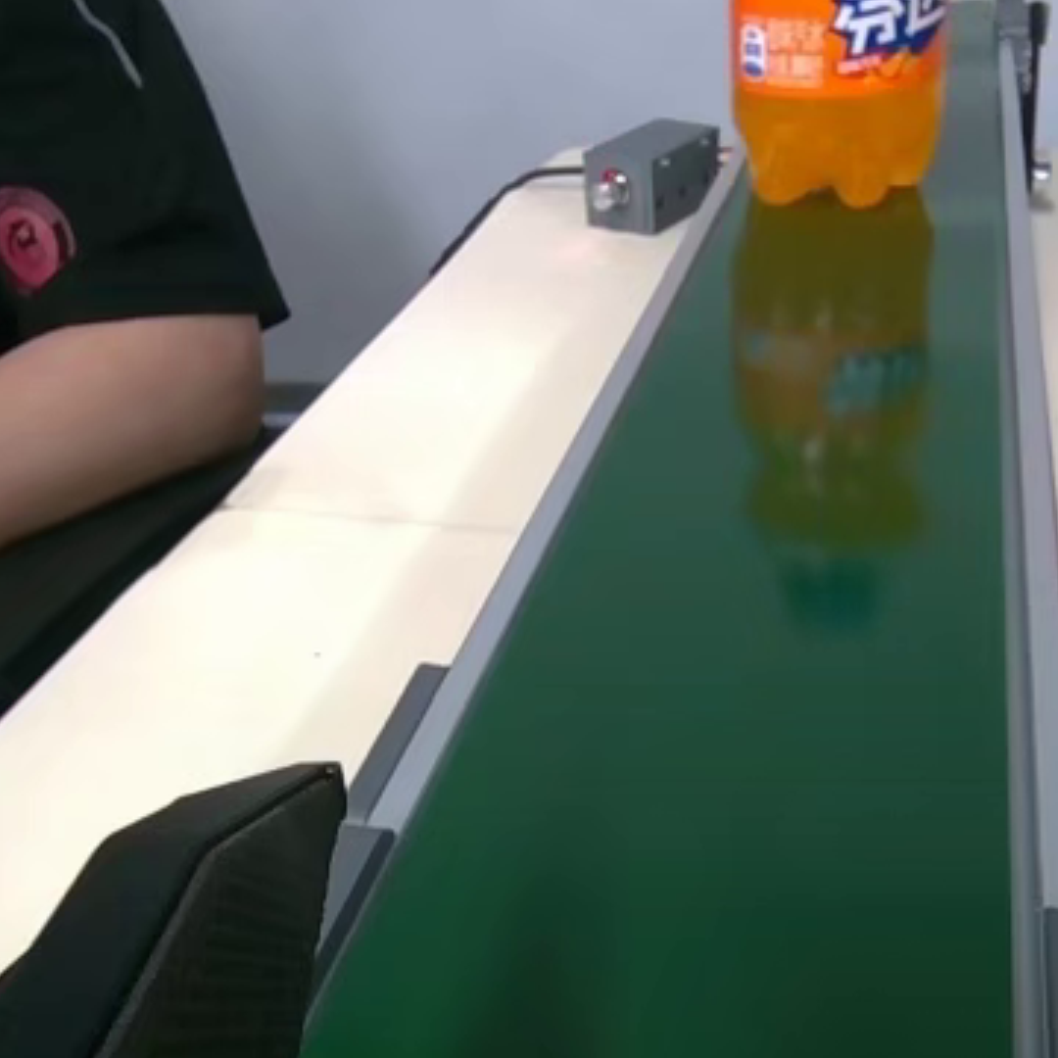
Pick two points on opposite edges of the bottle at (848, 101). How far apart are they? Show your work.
Actual size ~ 6.0 cm
Endpoints: (733, 101), (941, 101)
Size in pixels = 941 - 733 = 208 px
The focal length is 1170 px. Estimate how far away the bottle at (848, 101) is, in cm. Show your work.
Depth = focal length * actual size / size in pixels = 1170 * 6.0 / 208 = 33.8 cm
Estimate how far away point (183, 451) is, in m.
0.537
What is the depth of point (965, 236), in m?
0.313
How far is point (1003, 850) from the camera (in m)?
0.145
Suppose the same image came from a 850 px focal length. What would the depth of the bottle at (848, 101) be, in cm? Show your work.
Depth = focal length * actual size / size in pixels = 850 * 6.0 / 208 = 24.5 cm
